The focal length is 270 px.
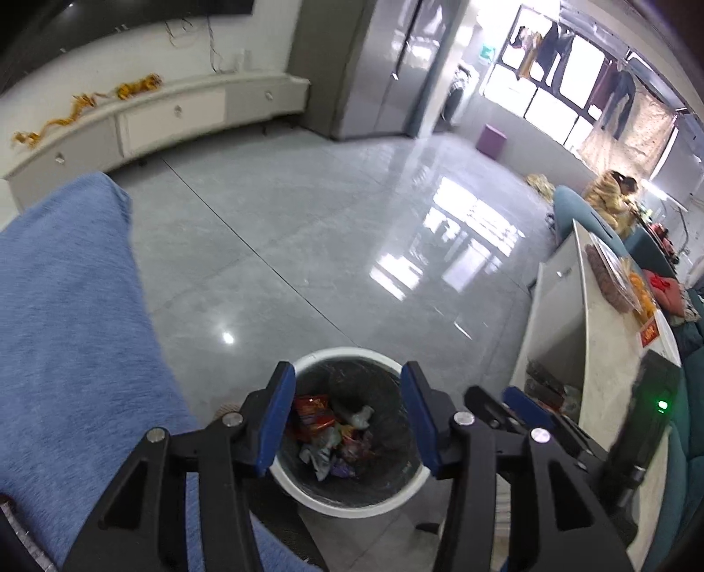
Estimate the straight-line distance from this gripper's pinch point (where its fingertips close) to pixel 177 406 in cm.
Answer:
11.0

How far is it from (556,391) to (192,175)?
166.4 cm

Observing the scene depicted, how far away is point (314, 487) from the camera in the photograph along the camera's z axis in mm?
374

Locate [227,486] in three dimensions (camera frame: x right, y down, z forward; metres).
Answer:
(-0.031, 0.048, 0.051)

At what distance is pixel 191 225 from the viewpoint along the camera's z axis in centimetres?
84.1

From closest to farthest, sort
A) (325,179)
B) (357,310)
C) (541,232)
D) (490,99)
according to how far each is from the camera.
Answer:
(357,310)
(325,179)
(541,232)
(490,99)

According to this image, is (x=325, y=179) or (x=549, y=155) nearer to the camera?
(x=325, y=179)

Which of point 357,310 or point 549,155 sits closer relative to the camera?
point 357,310

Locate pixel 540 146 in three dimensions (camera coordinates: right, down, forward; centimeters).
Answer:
(241.1, -187.8, 235.0)

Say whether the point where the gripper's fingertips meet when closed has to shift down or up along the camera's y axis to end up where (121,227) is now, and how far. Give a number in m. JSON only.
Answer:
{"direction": "up", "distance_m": 0.109}

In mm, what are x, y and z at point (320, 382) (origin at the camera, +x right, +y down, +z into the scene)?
(-45, 139, 425)

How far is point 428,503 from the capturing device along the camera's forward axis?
50.1 centimetres

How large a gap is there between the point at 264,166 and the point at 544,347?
1388mm

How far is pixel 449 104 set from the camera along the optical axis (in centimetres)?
223.7

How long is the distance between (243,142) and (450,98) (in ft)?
7.357

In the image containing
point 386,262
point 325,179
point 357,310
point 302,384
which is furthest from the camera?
point 325,179

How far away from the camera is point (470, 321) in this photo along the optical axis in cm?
90.3

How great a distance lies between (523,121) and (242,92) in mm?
3214

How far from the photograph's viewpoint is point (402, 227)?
44.78 inches

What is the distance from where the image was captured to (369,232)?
105.3cm

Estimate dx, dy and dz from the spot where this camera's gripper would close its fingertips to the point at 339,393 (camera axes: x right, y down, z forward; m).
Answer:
(-0.016, 0.143, 0.346)

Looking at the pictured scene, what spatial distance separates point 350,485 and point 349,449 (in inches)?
2.85

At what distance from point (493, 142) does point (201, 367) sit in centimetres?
360.8

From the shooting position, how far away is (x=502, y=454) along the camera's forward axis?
0.064 m

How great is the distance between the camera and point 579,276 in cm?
59.5

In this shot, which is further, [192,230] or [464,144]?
[464,144]

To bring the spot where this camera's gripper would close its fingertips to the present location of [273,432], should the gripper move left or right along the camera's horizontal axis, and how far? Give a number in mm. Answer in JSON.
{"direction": "left", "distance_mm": 26}
